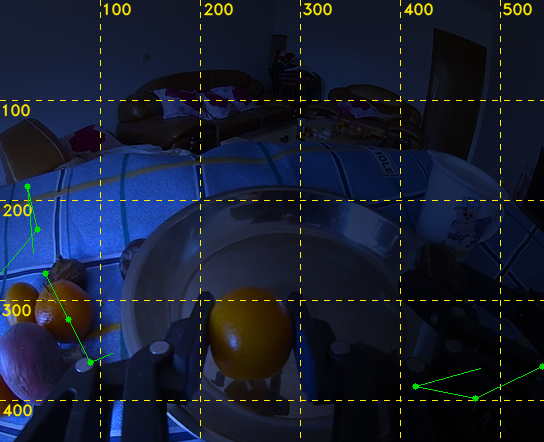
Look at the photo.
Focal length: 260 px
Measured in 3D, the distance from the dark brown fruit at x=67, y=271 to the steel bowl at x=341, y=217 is 257 millimetres.
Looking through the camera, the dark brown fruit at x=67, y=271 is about 158 millimetres away.
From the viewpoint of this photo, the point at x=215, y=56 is 2792 millimetres away.
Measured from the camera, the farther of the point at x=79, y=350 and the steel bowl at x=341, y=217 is the steel bowl at x=341, y=217.
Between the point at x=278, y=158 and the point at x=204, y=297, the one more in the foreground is the point at x=204, y=297.
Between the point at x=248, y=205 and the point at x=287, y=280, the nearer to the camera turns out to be the point at x=287, y=280.
